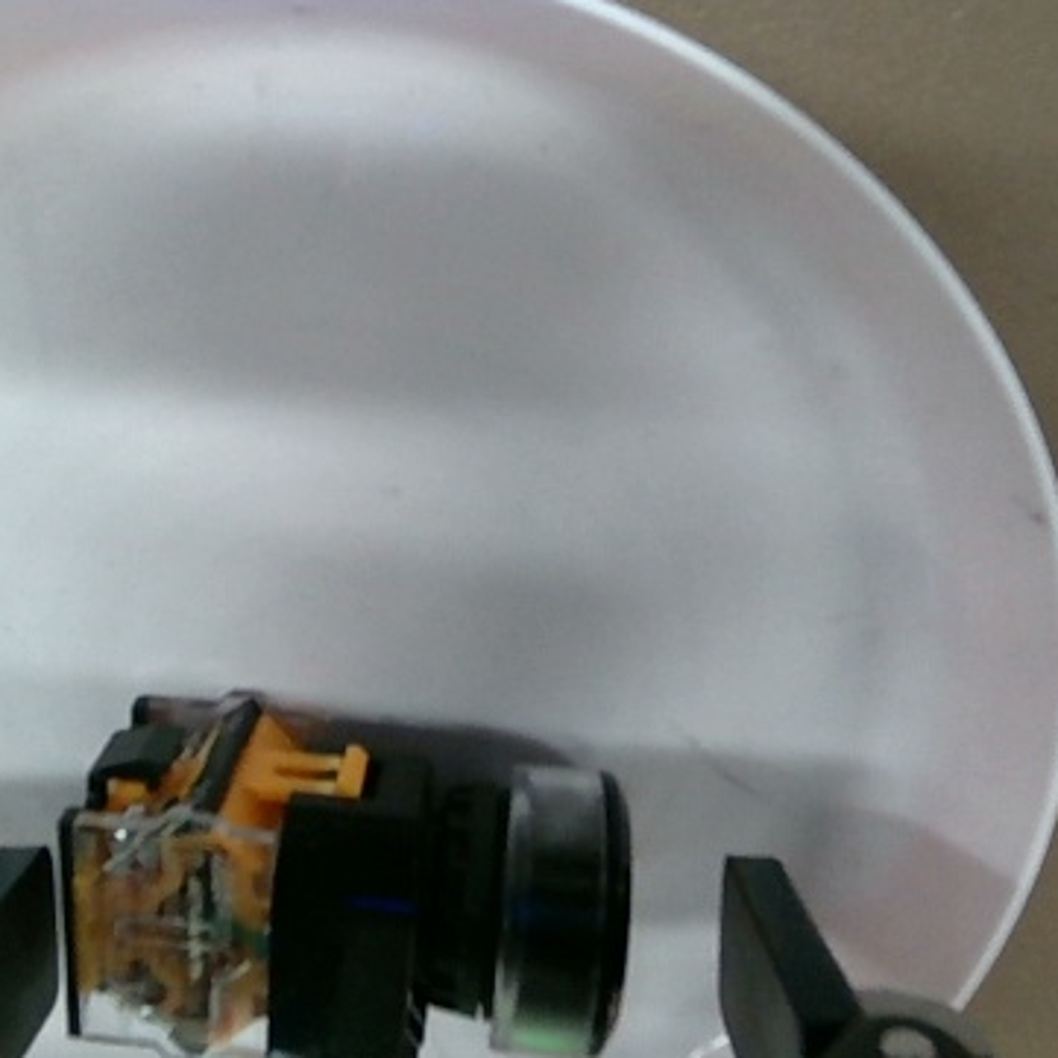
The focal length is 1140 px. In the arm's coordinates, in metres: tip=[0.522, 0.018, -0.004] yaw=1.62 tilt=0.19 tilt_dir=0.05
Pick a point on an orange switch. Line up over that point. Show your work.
Orange switch: pixel (335, 921)
Going straight down, the gripper lands at: (398, 883)
Gap right in the picture: about -0.005 m
Gap up in the picture: about 0.016 m (measured parallel to the ground, though from here the point appears below the landing spot)
Picture right, in the arm's axes = (cos(yaw), sin(yaw)) = (cos(1.62), sin(1.62)) = (-0.049, 0.999)
Picture up, in the arm's axes = (-sin(yaw), cos(yaw)) = (-0.999, -0.049)
Move = gap right * picture right + gap up * picture up = -0.005 * (-0.049, 0.999) + 0.016 * (-0.999, -0.049) = (-0.016, -0.006) m
Target = tip + move = (0.522, 0.018) + (-0.016, -0.006) = (0.506, 0.012) m
Distance to move = sqrt((-0.016)^2 + (-0.006)^2) = 0.017 m
Lined up to begin with (within 0.02 m)? 0.017 < 0.02, so yes
